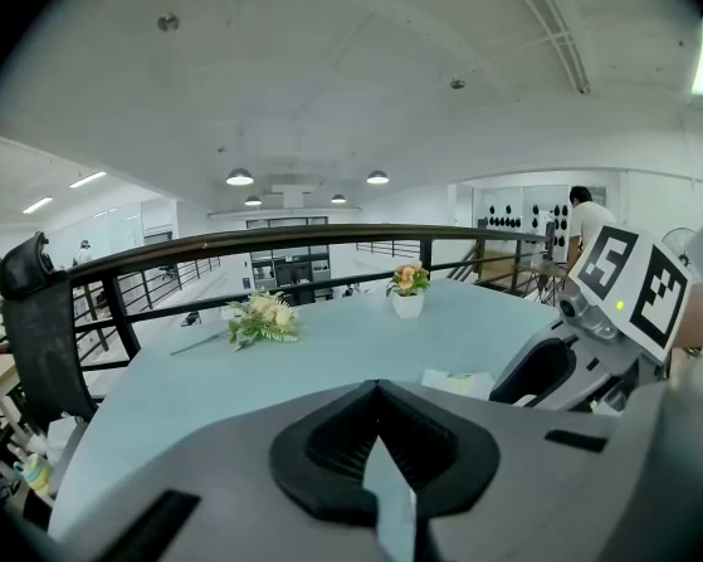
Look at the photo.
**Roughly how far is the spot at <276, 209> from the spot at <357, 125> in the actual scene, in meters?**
Approx. 3.627 m.

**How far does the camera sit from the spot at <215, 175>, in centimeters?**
Approx. 410.9 cm.

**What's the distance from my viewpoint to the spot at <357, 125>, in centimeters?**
Approx. 326.9 cm.

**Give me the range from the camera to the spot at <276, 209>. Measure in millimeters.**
Approx. 5741 mm.

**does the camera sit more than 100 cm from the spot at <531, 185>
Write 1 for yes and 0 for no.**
1

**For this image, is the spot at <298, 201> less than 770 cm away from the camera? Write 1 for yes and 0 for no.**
1

